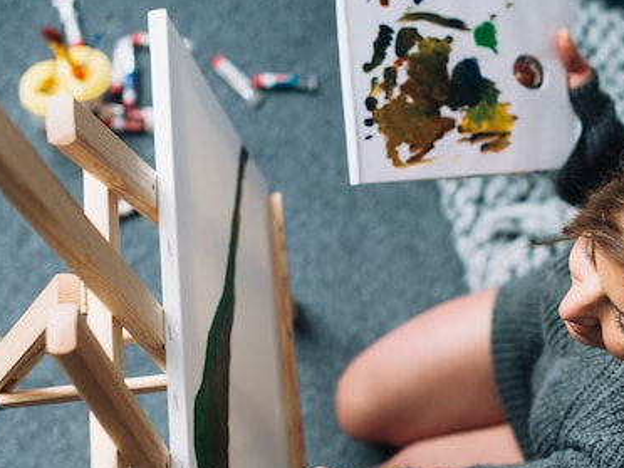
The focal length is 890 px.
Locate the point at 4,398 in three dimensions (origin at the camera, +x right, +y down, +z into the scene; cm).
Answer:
(-28, 15, 84)

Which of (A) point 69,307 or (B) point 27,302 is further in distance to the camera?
(B) point 27,302

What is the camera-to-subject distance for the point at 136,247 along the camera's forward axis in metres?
1.37

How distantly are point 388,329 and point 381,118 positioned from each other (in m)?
0.51

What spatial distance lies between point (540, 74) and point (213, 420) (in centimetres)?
56

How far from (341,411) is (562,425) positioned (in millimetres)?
437

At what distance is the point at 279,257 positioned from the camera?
116 centimetres

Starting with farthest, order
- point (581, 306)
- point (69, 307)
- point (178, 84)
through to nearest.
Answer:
point (178, 84) → point (581, 306) → point (69, 307)

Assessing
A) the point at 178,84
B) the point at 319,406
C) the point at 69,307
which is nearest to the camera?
the point at 69,307

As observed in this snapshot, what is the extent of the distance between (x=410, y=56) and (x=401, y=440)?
530 mm

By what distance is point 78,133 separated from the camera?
619mm

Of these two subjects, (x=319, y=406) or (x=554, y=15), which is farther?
(x=319, y=406)

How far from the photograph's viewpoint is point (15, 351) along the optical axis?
814 mm

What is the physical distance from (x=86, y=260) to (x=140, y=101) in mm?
910

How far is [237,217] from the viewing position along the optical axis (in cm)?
99

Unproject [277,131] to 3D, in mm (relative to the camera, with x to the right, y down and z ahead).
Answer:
(-55, -166, 1460)

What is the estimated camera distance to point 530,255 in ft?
4.12

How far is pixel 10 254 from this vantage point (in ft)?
4.52

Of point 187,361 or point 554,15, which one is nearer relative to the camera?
point 187,361

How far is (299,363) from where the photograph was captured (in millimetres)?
1341

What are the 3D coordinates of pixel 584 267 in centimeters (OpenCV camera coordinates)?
(21, 3, 68)

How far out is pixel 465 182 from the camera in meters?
1.36

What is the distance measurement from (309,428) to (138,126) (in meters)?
0.54
